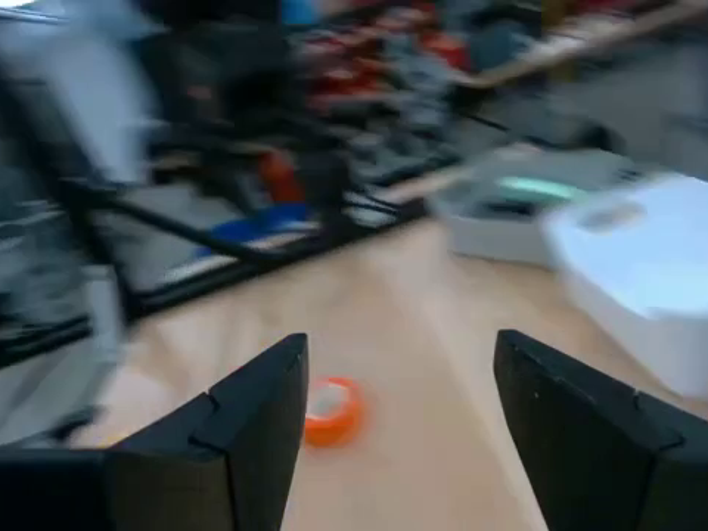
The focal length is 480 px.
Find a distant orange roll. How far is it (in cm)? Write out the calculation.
Position in the image: (332, 413)
Edges: (334, 378), (334, 444)
Size in pixels = 444 - 378 = 66 px
Real size ≈ 5.9 cm
Distance = focal length × real size / size in pixels = 480 × 5.9 / 66 = 42.9 cm
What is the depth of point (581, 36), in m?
2.248
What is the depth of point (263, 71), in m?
0.350
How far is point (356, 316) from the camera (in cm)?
56.8
